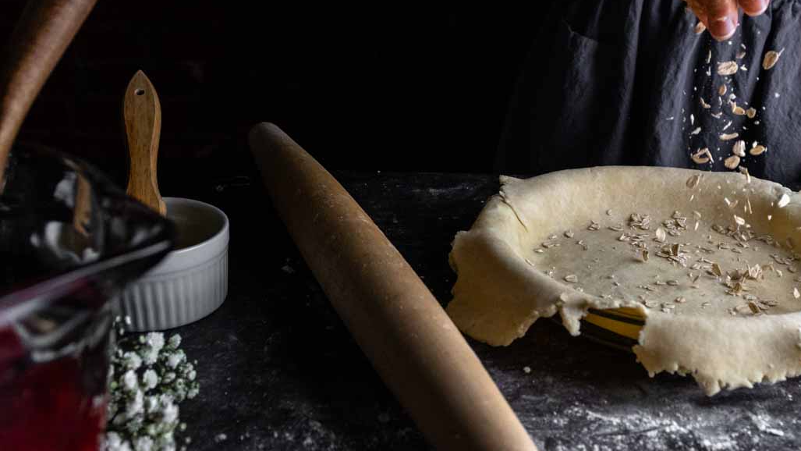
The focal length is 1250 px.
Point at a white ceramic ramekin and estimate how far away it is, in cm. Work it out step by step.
Position in the image: (182, 271)
Edge pixels: (150, 332), (216, 207)
Span in the image = √((216 − 150)² + (332 − 207)²) = 141 px
Physical span ≈ 8.4 cm
Distance = focal length × physical span ÷ span in the image = 1250 × 8.4 ÷ 141 = 74.5 cm
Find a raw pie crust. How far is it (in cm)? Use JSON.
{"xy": [684, 268], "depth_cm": 80.5}
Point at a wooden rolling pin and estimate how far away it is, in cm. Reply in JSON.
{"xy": [407, 337], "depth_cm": 64.8}
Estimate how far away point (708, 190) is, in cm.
87.9
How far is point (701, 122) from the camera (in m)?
1.131
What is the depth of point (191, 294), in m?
0.740
